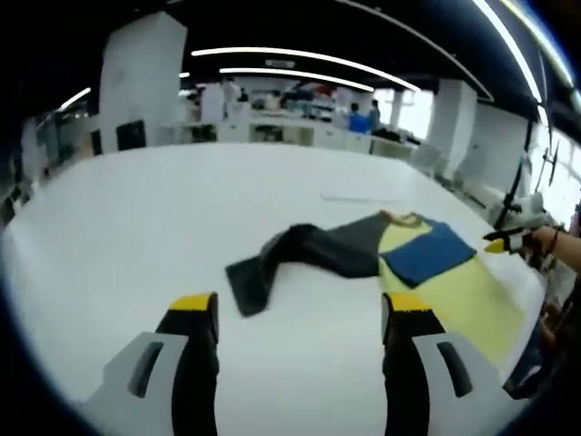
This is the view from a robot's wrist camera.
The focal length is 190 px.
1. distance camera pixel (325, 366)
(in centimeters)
Approx. 16 cm.
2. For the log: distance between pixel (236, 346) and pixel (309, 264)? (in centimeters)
Approx. 16 cm.
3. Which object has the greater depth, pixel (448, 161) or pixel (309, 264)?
Pixel (448, 161).
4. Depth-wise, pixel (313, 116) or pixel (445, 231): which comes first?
Pixel (445, 231).
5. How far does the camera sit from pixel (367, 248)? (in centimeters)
Approx. 33 cm.
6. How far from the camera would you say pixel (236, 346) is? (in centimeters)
Approx. 16 cm.
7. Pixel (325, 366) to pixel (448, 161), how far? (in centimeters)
Approx. 434 cm.
